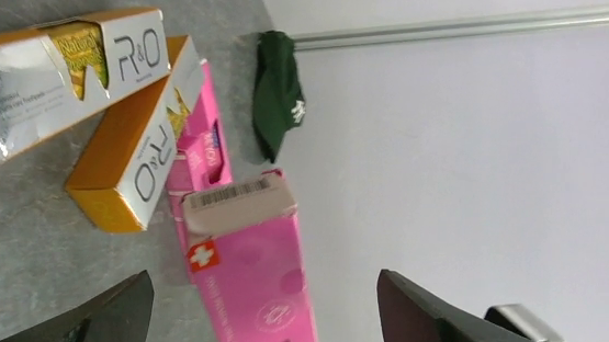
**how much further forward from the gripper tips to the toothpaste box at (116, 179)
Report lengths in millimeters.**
roughly 123 mm

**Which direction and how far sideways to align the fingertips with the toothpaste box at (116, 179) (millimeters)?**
97 mm to the left

